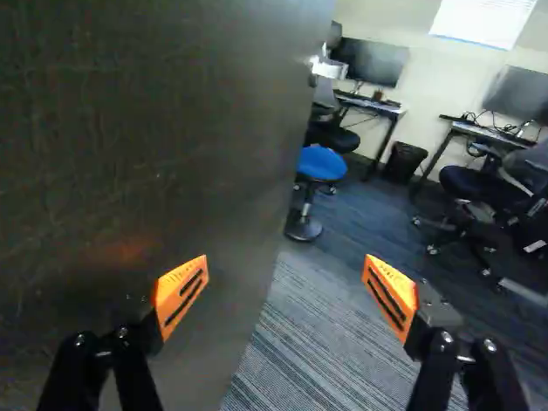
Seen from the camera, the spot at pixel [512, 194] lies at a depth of 1239 millimetres.
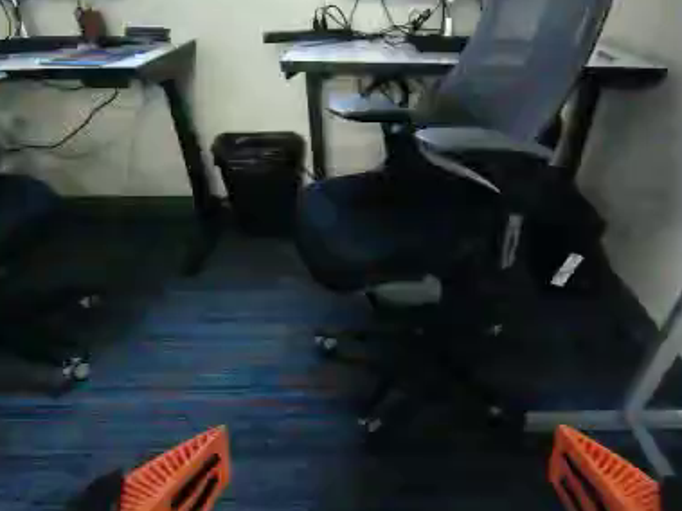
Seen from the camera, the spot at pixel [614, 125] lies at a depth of 1717 millimetres.
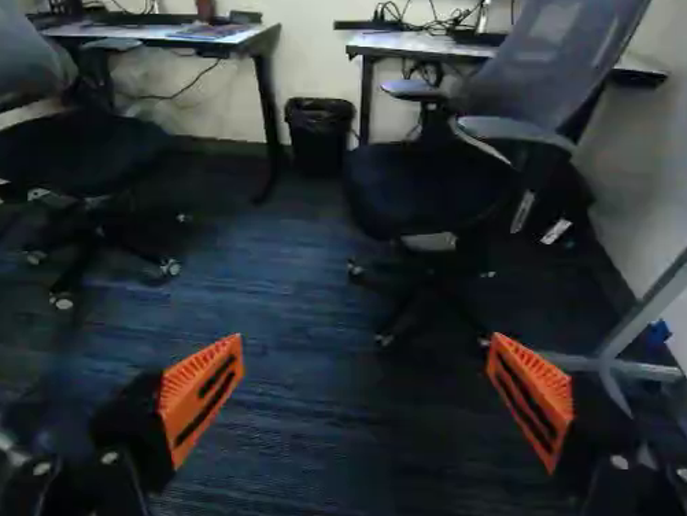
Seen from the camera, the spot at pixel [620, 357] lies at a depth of 1084 millimetres.
